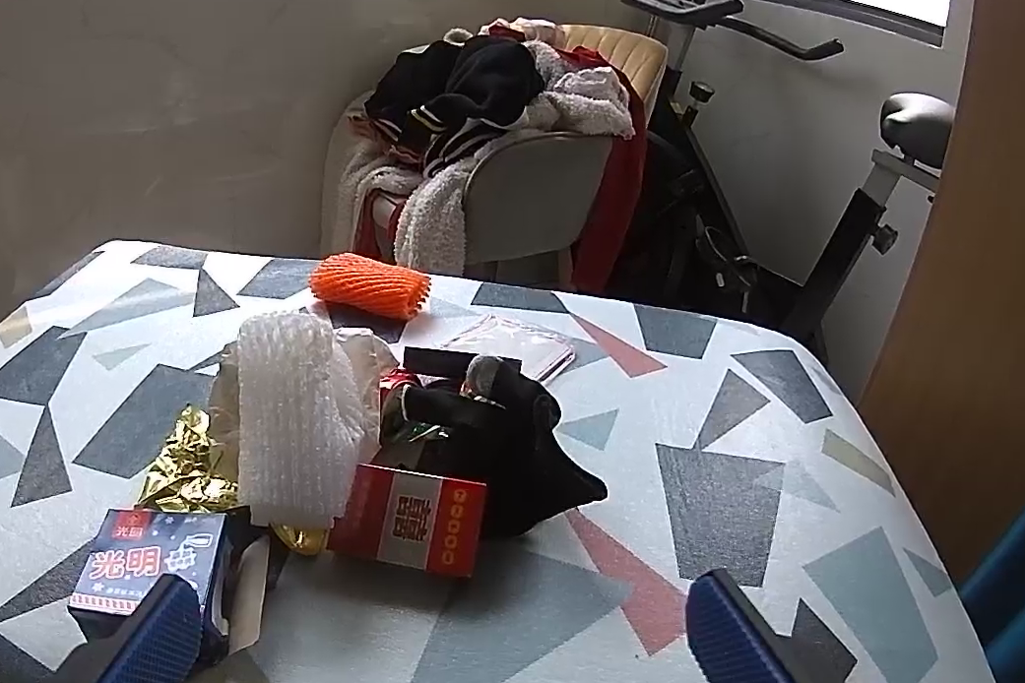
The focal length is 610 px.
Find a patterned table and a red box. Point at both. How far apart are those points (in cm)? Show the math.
Patterned table: at (544, 668), depth: about 30.9 cm
Red box: at (416, 521), depth: about 34.9 cm
Offset across the image: about 10.5 cm
Depth offset = 34.9 - 30.9 = 4.0 cm
Distance = sqrt(offset across the image^2 + depth offset^2) = sqrt(10.5^2 + 4.0^2) = 11.2 cm
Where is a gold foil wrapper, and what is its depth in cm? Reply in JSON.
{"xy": [190, 471], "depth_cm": 38.8}
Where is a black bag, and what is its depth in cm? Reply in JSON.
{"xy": [505, 442], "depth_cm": 38.0}
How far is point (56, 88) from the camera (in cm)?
95.8
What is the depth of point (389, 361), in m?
0.416
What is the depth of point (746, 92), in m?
1.214
